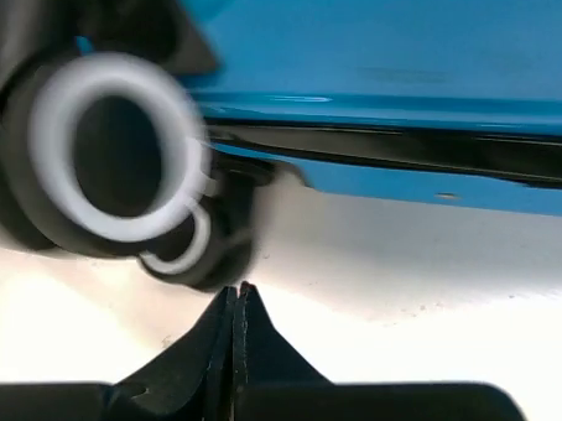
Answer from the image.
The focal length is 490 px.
At what distance from the camera does the point at (89,363) appear?
Answer: 31.1 cm
How far away does the point at (463,360) sit from the point where this was shot?
Answer: 26.3 cm
what depth is the point at (555,318) at
Answer: 25.8 cm
How far off is the point at (498,294) from whoever took this picture?
Answer: 26.7 cm
Is the point at (56,98) nearer than 20 cm to the camera or not?
Answer: yes
Check: the point at (108,227) nearer than 20 cm to camera?
Answer: yes
Distance from the point at (68,343) to the point at (89,363)?
Answer: 2.1 cm
How far is the point at (108,227) to the point at (56,98)?
Answer: 3.8 cm
